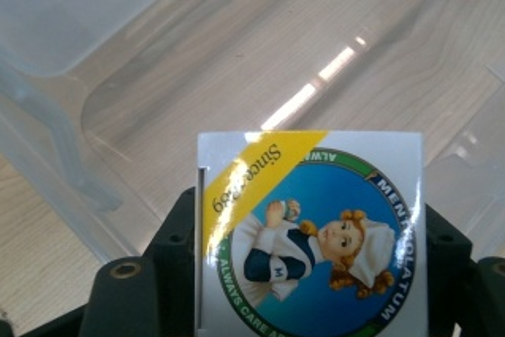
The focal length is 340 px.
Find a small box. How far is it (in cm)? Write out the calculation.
Location: (311, 272)
Edge pixels: (198, 250), (425, 250)
Size in the image = 425 - 198 = 227 px
True size: about 4.7 cm
Depth = focal length * true size / size in the image = 340 * 4.7 / 227 = 7.0 cm
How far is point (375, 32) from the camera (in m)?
0.218
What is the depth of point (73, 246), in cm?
18.5
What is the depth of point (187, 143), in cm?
19.8
